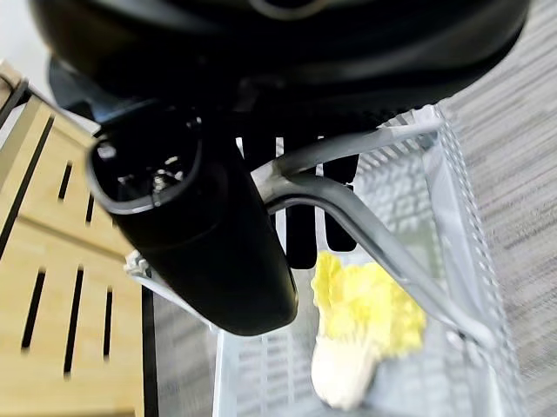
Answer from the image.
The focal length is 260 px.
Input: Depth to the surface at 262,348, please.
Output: Roughly 0.339 m
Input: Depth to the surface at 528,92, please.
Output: Roughly 0.662 m
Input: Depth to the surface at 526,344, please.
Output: Roughly 0.450 m
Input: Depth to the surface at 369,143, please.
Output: Roughly 0.087 m
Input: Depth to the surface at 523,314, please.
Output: Roughly 0.471 m
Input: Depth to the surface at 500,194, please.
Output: Roughly 0.579 m
